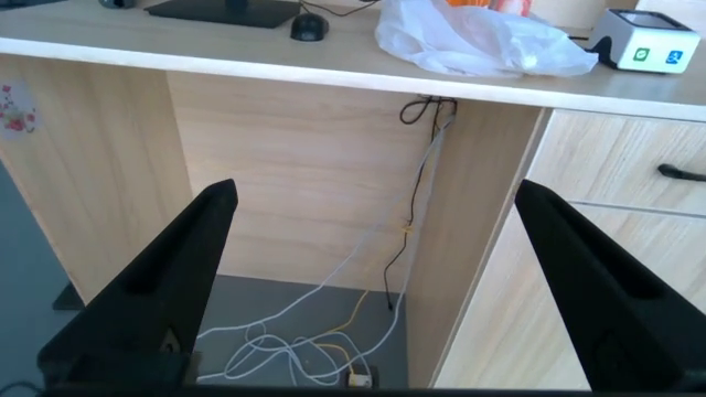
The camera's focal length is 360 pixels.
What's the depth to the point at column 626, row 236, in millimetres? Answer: 525 millimeters
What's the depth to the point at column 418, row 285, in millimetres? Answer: 1030 millimeters
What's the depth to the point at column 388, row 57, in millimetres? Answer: 469 millimeters
